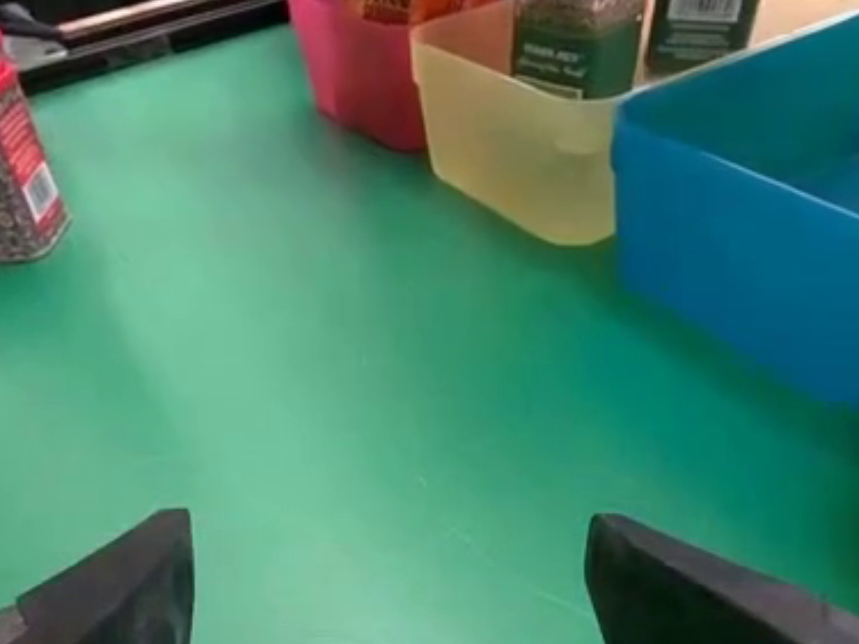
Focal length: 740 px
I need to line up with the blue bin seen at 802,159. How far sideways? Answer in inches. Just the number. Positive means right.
8.0
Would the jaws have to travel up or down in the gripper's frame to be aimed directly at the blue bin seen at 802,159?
up
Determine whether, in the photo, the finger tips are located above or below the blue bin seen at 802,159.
Below
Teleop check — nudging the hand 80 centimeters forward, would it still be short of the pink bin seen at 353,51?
No
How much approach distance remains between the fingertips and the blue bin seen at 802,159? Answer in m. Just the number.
0.258
